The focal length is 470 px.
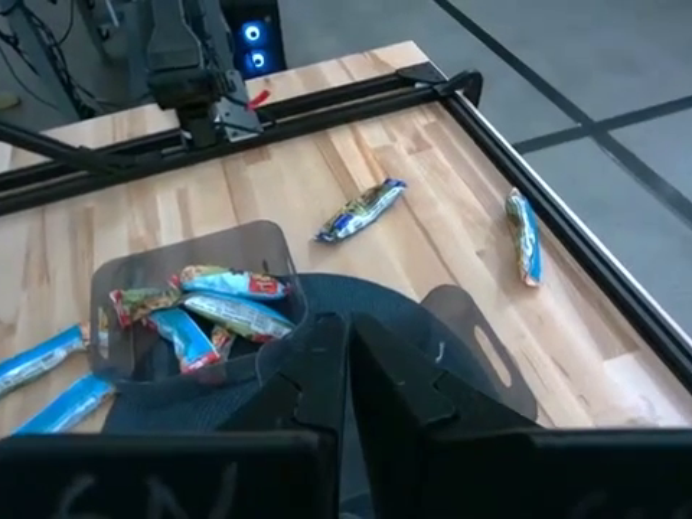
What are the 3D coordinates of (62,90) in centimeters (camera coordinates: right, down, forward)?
(-97.2, -58.2, 153.3)

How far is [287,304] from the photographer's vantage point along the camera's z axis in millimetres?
489

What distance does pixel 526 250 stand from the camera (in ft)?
1.721

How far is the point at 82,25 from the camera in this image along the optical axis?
235.2cm

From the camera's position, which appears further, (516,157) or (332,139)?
(332,139)

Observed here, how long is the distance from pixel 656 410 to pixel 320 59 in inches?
93.63

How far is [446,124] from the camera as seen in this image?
70.2 cm

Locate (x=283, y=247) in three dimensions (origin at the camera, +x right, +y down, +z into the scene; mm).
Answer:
(-66, -13, 490)

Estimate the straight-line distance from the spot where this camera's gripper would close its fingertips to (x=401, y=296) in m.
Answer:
0.412

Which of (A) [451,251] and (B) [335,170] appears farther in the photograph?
(B) [335,170]

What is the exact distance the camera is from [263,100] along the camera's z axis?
0.747 m

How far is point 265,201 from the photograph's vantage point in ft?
2.024

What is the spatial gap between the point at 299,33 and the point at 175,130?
7.395ft

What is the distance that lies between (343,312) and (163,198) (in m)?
0.310

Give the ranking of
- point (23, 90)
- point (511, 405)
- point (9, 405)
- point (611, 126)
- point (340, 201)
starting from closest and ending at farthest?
1. point (511, 405)
2. point (9, 405)
3. point (340, 201)
4. point (611, 126)
5. point (23, 90)

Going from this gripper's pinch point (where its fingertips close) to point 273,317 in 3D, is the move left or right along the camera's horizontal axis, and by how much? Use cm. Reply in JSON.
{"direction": "left", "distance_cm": 7.4}

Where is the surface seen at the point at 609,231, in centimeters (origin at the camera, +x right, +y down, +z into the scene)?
(90.0, -9.7, 168.0)

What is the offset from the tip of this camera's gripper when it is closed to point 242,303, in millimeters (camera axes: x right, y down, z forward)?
(-105, 26, 354)

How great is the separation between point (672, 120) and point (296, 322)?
7.244 feet

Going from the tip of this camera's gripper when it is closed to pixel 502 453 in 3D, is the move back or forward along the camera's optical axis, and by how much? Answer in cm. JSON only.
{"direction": "back", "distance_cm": 6.6}

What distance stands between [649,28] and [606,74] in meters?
0.535

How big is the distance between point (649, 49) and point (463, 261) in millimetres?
2501

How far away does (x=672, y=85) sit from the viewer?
2189 millimetres

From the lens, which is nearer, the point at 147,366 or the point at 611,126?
the point at 147,366

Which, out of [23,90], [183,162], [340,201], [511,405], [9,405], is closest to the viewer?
[511,405]

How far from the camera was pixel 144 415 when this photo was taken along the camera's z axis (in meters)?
0.439

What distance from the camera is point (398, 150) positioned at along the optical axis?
0.672 metres
